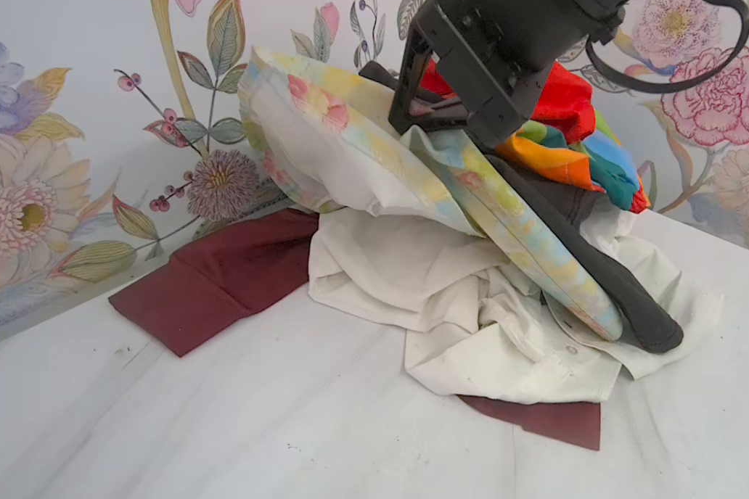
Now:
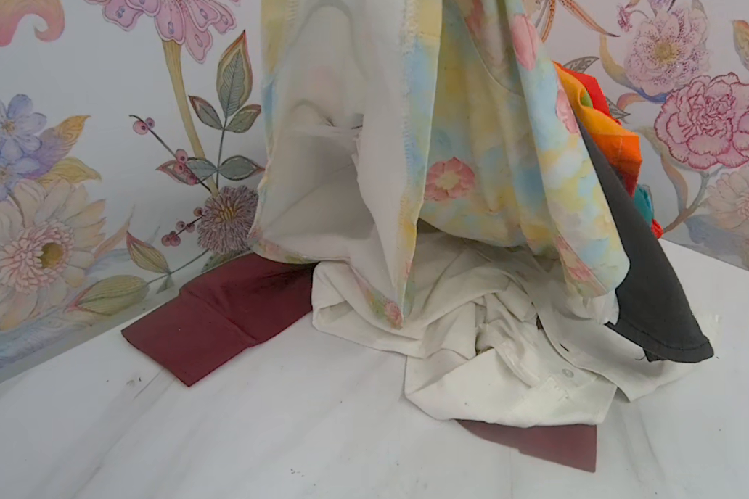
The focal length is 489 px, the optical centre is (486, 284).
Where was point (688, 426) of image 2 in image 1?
[692, 405]
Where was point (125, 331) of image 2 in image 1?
[113, 299]
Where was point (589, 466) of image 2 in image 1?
[593, 444]
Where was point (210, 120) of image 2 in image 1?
[200, 79]
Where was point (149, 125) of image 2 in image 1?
[136, 81]
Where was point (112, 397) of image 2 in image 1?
[99, 367]
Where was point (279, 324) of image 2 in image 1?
[275, 294]
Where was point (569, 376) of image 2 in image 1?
[573, 352]
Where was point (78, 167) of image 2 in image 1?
[60, 123]
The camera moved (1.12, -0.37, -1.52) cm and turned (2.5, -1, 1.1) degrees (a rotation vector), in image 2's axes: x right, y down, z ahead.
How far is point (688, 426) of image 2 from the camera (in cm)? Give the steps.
Match in image 1: (692, 405)
Lens distortion: small, but non-square pixels can throw off triangulation
Depth by eye ≈ 45.7 cm
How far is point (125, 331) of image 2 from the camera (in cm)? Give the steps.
Match in image 1: (113, 299)
Lens distortion: small
Corrected for the turn = (113, 299) rotated by (-2.5, 1, -1.1) degrees = (126, 327)
Shift in y = 327 - 331 = -4 px, too small to triangulate
Depth by eye ≈ 46.0 cm
